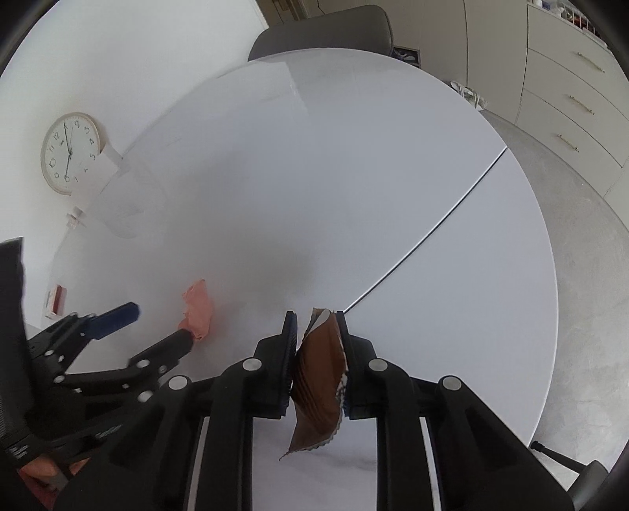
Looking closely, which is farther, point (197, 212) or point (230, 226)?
point (197, 212)

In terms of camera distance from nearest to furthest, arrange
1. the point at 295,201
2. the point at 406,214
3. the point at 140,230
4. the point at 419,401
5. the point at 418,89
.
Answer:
the point at 419,401, the point at 406,214, the point at 295,201, the point at 418,89, the point at 140,230

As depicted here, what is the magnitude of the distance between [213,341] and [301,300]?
3.34 inches

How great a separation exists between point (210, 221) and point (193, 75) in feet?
2.205

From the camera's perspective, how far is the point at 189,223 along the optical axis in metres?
0.258

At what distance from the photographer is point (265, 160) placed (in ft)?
0.860

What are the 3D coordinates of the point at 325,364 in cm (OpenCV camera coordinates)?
(0.4, 3.8, 8.1)

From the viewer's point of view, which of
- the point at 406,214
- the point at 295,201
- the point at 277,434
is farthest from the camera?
the point at 295,201

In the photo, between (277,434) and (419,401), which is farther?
(277,434)

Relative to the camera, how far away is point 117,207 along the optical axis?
38.3 cm

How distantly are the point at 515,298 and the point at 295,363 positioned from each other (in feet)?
0.505

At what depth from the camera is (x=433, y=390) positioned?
0.067 m

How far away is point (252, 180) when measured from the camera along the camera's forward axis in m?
0.252

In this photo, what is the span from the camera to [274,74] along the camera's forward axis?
1.332ft

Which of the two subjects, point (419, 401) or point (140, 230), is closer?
point (419, 401)

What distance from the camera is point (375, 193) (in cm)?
19.6

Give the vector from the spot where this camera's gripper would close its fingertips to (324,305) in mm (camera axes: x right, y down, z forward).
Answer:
(6, -4, 41)

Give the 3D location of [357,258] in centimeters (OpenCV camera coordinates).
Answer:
(3.2, -0.1, 17.7)

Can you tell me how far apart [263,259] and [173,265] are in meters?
0.120

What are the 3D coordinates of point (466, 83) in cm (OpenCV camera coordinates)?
(103.6, -119.5, 107.7)

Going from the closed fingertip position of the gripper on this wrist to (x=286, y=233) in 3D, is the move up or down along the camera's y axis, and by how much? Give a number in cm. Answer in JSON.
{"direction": "up", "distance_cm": 5.8}

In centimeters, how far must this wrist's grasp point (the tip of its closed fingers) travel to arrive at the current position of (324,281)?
5.3

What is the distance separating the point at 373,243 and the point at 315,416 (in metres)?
0.133

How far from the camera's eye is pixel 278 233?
20.9cm

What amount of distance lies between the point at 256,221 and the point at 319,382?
0.175 metres

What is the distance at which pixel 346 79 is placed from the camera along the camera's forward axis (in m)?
0.307

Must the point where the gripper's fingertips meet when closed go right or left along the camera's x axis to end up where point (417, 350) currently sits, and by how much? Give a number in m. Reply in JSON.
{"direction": "right", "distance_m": 0.065}
